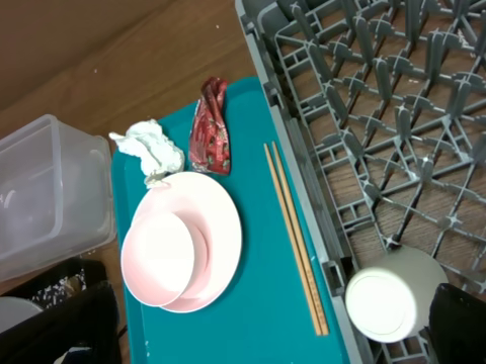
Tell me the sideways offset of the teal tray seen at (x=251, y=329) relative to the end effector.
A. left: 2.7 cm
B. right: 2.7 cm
A.

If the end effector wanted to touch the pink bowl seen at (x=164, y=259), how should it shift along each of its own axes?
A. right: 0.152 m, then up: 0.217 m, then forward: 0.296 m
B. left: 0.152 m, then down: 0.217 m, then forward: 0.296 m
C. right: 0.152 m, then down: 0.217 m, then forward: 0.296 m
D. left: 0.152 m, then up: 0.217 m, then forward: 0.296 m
B.

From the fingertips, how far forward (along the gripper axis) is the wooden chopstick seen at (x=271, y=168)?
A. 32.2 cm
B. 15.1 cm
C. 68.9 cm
A.

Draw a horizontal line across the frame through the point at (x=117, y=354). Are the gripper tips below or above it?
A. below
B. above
B.

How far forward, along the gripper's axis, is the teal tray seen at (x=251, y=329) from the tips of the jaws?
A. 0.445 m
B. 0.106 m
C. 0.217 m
C.

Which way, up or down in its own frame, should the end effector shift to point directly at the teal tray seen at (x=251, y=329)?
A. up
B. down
B.

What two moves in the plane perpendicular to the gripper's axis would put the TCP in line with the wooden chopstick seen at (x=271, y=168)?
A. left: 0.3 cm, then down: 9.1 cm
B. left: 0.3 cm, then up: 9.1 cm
A.

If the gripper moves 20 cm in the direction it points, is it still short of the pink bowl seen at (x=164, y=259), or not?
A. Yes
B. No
A.

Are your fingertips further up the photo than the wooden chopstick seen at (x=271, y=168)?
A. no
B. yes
A.

